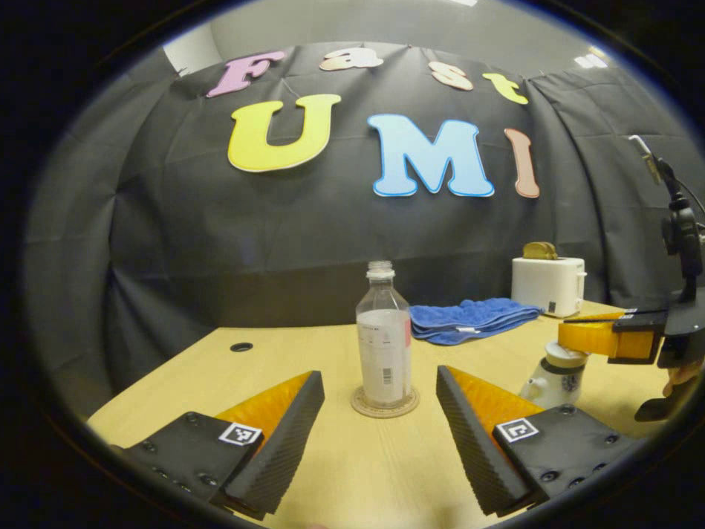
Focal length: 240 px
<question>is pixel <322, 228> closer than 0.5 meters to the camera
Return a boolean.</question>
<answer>false</answer>
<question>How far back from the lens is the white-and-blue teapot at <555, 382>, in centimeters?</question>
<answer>15.5 centimeters or so.</answer>
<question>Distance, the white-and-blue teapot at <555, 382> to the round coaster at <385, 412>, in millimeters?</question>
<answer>It comes to 213 millimeters.</answer>
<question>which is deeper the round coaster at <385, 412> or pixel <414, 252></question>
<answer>That's pixel <414, 252>.</answer>
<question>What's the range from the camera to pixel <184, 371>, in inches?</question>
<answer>Around 13.6 inches.</answer>
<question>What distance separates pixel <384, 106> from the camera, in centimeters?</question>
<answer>Looks like 59.2 centimeters.</answer>
